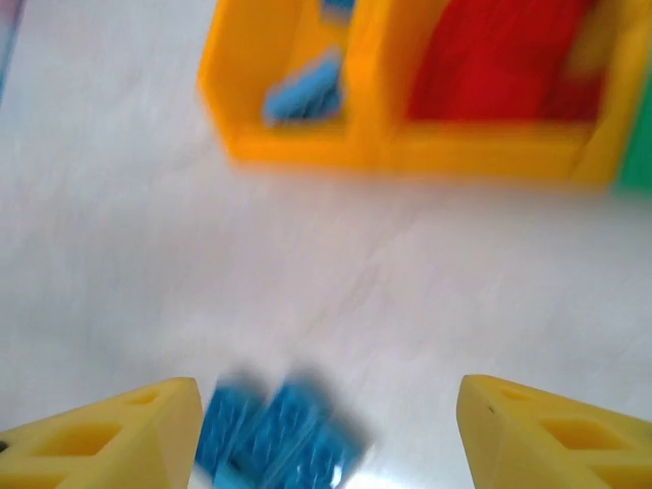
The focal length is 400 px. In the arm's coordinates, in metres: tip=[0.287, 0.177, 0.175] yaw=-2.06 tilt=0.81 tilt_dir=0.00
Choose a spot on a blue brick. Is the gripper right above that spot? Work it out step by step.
Blue brick: at (309, 96)
Where the gripper would land: (451, 361)
Gap right in the image ≈ -0.074 m
Gap up in the image ≈ 0.176 m
Image right, in the arm's axes = (cos(yaw), sin(yaw)) = (cos(-2.06), sin(-2.06)) = (-0.470, -0.883)
Image up, in the arm's axes = (-sin(yaw), cos(yaw)) = (0.883, -0.470)
Move = gap right · image right + gap up · image up = -0.074 · (-0.470, -0.883) + 0.176 · (0.883, -0.470) = (0.190, -0.017) m
New position = tip + move = (0.287, 0.177) + (0.190, -0.017) = (0.477, 0.160) m
Length of the move = √(0.190² + (-0.017)²) = 0.191 m
Lined up (within 0.02 m)? 0.191 ≥ 0.02, so no
